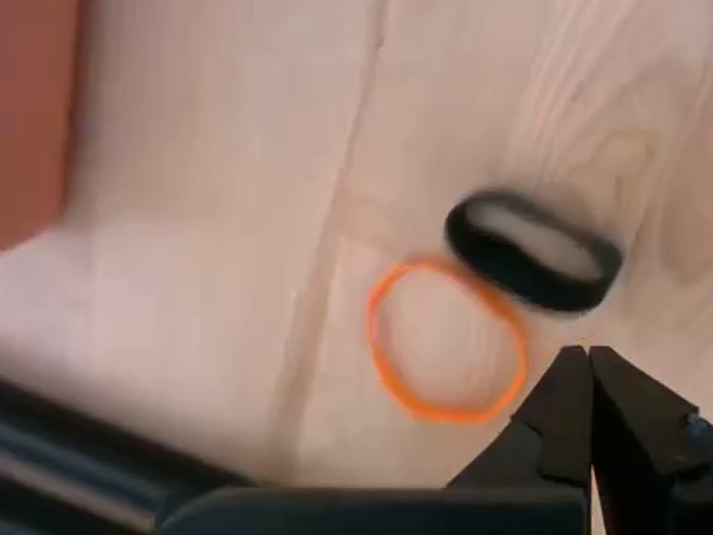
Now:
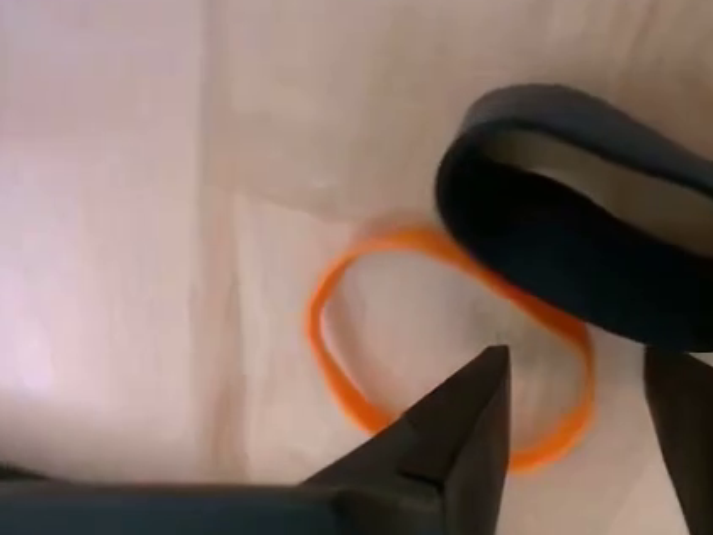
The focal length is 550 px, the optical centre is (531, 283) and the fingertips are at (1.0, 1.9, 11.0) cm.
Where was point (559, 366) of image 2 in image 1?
[507, 344]
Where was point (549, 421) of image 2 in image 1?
[502, 383]
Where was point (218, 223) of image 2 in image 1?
[328, 254]
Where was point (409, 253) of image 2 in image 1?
[427, 272]
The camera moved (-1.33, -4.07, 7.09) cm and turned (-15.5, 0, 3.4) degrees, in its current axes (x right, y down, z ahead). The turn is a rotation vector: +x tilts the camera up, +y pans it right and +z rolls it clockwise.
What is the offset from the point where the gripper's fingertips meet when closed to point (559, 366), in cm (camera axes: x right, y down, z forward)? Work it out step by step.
Match in image 1: (507, 344)
Lens distortion: small
Without the rotation = (507, 344) rotated by (15.5, 0, -3.4) degrees = (506, 196)
Parallax in y = 196 - 366 = -170 px
Pixels from centre = 196 - 283 = -87 px
Depth = (focal length * move down - pixels from centre * move ahead) / parallax = (550 * (-4.07) - (-87) * 7.09) / (-170) = (-2238.5 - (-616.83)) / (-170) = -1621.67 / (-170) = 9.5 cm
Right of the camera = (x - centre x) * depth / focal length = (559 - 531) * 9.5 / 550 = 0.5 cm
Down from the camera = (y - centre y) * depth / focal length = (366 - 283) * 9.5 / 550 = 1.4 cm
Offset = (right, down, depth) - fingertips = (0.5, 1.4, 9.5) - (1.0, 1.9, 11.0) = (-0.5, -0.5, -1.5) cm
Between the fingers? yes
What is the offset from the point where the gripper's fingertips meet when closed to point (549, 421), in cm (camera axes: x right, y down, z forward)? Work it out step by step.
Match in image 1: (502, 383)
Lens distortion: small
Without the rotation = (502, 383) rotated by (15.5, 0, -3.4) degrees = (504, 235)
Parallax in y = 235 - 421 = -186 px
Pixels from centre = 235 - 283 = -48 px
Depth = (focal length * move down - pixels from centre * move ahead) / parallax = (550 * (-4.07) - (-48) * 7.09) / (-186) = (-2238.5 - (-340.32)) / (-186) = -1898.18 / (-186) = 10.2 cm
Right of the camera = (x - centre x) * depth / focal length = (549 - 531) * 10.2 / 550 = 0.3 cm
Down from the camera = (y - centre y) * depth / focal length = (421 - 283) * 10.2 / 550 = 2.6 cm
Offset = (right, down, depth) - fingertips = (0.3, 2.6, 10.2) - (1.0, 1.9, 11.0) = (-0.7, 0.7, -0.8) cm
Between the fingers? yes
